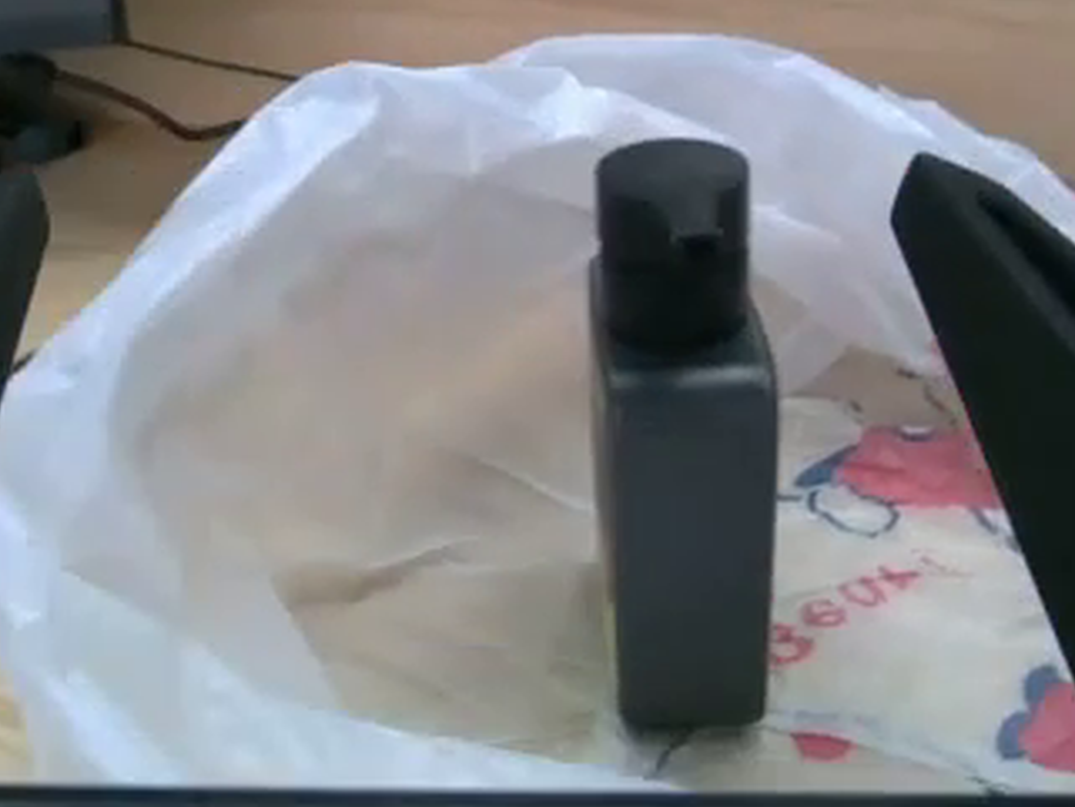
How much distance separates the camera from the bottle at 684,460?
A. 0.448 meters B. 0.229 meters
B
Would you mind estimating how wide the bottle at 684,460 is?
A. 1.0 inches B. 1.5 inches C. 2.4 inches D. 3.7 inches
B
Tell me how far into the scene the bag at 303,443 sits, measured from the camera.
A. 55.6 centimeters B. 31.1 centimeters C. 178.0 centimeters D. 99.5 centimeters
B
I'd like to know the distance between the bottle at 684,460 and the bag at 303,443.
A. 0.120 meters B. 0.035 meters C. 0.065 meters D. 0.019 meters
A
